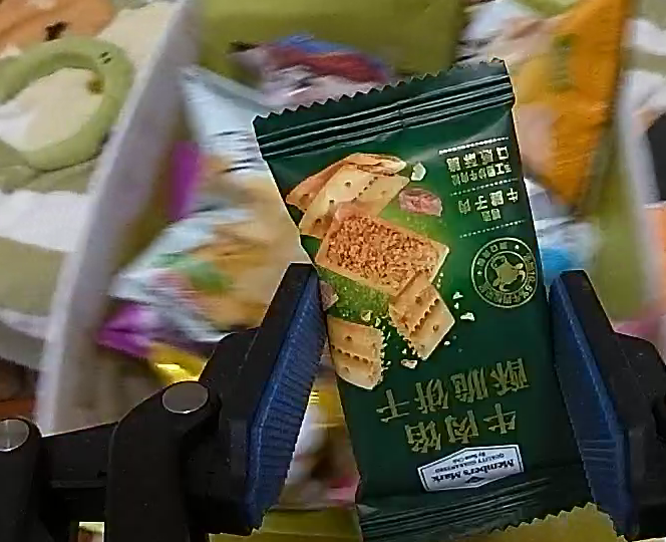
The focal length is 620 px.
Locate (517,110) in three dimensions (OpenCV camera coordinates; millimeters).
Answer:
(95, -82, 303)

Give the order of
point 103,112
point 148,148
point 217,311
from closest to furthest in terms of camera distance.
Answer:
point 217,311, point 148,148, point 103,112

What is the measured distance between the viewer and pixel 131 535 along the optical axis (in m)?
0.07

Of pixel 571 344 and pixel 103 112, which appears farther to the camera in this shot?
pixel 103 112

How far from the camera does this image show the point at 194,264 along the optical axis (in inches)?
10.58

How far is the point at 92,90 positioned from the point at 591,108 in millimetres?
612

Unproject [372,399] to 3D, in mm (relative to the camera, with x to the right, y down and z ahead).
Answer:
(8, 27, 127)

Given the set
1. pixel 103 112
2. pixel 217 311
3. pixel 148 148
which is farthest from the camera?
pixel 103 112

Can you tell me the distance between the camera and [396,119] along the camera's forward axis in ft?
0.38

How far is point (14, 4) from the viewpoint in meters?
0.75

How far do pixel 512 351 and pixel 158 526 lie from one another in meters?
0.08

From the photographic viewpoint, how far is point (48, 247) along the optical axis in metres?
0.61

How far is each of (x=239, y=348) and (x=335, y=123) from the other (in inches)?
1.83

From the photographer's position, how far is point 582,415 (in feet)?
0.31

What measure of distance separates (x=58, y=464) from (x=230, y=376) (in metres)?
0.03

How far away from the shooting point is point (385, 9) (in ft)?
1.21

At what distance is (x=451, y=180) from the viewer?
11.6 centimetres

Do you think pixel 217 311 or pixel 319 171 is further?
pixel 217 311

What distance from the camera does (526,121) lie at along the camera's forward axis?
30.3 cm

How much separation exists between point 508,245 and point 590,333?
1.02 inches

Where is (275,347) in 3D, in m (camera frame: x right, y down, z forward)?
(-0.010, 0.013, 0.103)

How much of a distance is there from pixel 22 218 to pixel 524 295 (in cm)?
64.1

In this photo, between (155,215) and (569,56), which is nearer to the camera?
(569,56)
